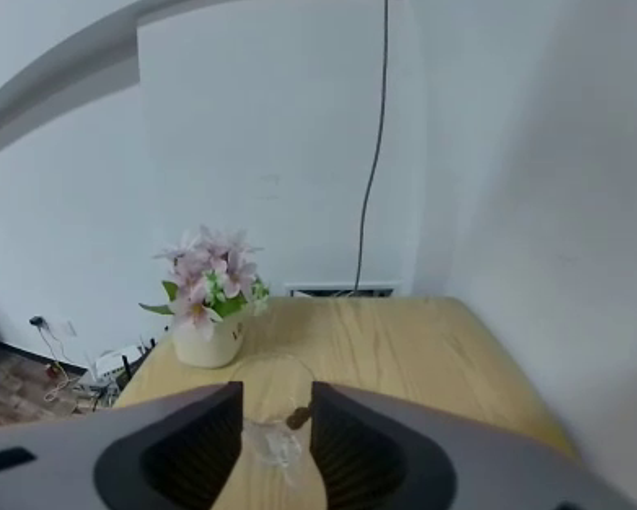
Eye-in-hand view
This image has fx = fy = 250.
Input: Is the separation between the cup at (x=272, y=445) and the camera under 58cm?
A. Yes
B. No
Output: A
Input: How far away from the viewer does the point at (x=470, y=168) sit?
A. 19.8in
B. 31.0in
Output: A
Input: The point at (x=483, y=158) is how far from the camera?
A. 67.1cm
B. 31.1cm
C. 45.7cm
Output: C
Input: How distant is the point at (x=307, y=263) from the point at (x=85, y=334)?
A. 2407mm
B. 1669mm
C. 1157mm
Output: C
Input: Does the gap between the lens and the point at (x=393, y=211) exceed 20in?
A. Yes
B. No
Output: A
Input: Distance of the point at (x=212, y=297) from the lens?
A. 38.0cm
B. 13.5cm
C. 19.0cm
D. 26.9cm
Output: D
